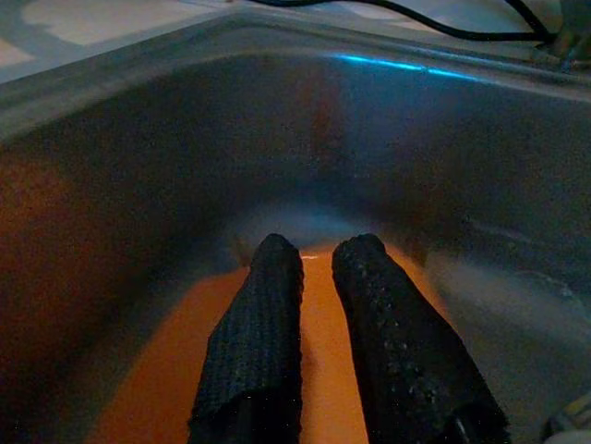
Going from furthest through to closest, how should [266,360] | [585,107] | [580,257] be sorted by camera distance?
[580,257] → [585,107] → [266,360]

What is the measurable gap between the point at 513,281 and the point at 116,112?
305 millimetres

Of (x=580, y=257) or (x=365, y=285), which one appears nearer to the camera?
(x=365, y=285)

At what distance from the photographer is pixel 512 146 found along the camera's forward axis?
246 mm

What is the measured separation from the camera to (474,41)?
0.285 metres

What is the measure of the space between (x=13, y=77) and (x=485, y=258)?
337 mm

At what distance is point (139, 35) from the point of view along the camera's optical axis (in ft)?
0.862

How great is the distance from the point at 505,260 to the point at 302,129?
0.192 m

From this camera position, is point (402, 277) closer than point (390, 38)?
Yes

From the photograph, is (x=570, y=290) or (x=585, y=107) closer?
(x=585, y=107)

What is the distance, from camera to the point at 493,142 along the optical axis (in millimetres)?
250

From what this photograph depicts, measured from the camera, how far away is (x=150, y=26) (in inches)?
11.07

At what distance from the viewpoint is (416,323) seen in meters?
0.064

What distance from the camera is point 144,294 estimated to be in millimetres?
243

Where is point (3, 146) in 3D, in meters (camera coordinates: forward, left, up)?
(0.152, 0.120, 0.029)

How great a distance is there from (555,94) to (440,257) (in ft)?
0.477

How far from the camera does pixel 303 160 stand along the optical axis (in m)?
0.295

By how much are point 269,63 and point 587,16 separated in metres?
0.193

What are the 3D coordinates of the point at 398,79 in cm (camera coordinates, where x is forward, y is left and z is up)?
(25.5, -7.1, 9.5)

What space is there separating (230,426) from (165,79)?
8.24 inches

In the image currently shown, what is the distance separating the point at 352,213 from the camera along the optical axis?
316 millimetres

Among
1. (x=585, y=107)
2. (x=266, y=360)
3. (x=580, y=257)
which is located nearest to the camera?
(x=266, y=360)

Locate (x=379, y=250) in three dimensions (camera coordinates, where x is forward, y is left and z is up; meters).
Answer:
(0.089, -0.020, -0.008)
